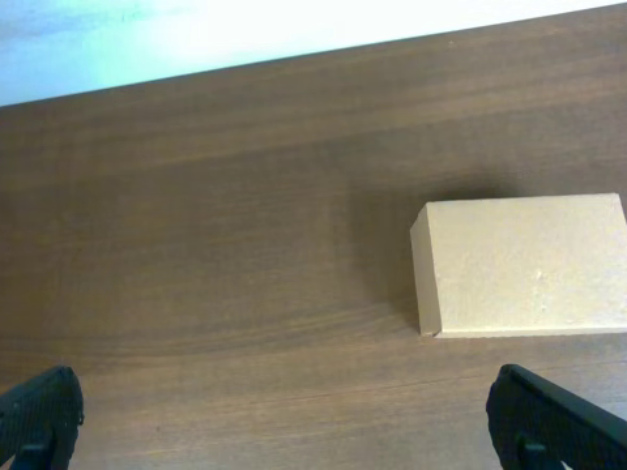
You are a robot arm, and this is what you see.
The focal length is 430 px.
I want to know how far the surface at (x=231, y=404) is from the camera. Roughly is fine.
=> 0.50 meters.
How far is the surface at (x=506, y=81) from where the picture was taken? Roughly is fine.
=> 0.61 meters.
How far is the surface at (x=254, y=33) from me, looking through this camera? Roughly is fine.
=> 0.59 meters.
